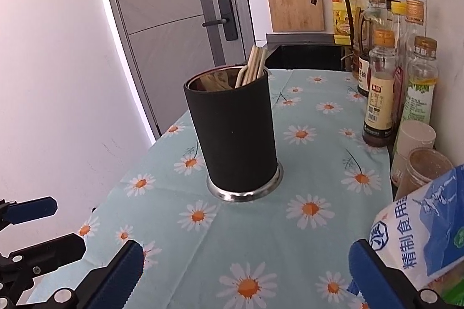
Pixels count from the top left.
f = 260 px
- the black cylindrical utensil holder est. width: 0.099 m
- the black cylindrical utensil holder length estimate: 0.194 m
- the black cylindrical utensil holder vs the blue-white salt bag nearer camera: the blue-white salt bag
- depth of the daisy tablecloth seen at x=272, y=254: 0.289 m
